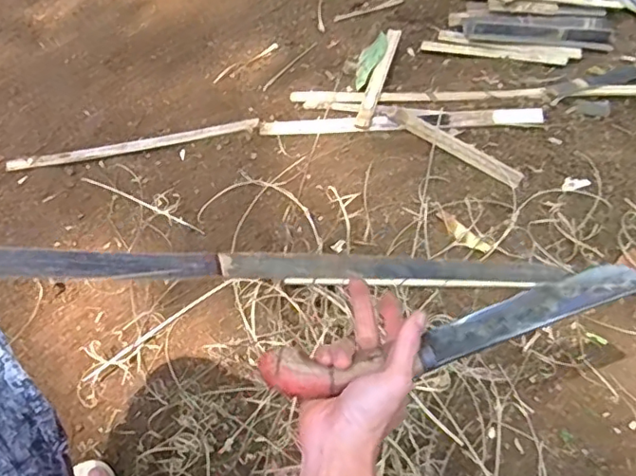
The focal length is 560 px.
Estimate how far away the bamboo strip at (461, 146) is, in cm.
96.5
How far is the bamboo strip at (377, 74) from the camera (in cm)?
105.1
